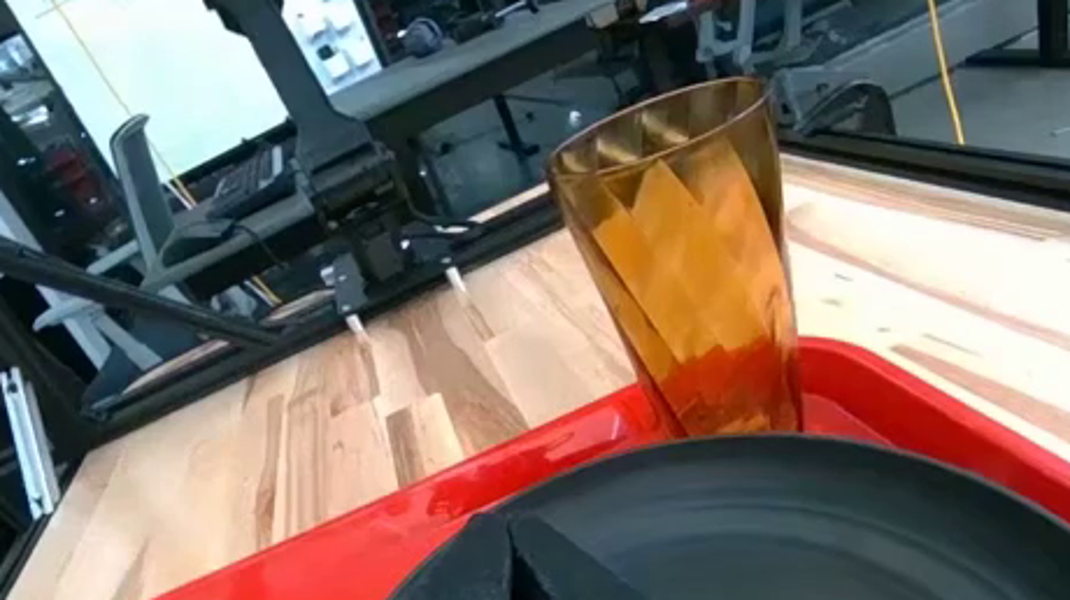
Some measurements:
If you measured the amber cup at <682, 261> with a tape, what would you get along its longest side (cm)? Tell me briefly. 14.9 cm.
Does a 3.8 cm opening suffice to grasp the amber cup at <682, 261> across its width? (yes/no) No.
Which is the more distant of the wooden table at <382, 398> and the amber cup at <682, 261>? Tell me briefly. The wooden table sits farther back.
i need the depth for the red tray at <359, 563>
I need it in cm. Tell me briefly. 41.2 cm.
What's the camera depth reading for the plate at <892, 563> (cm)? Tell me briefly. 26.9 cm or so.
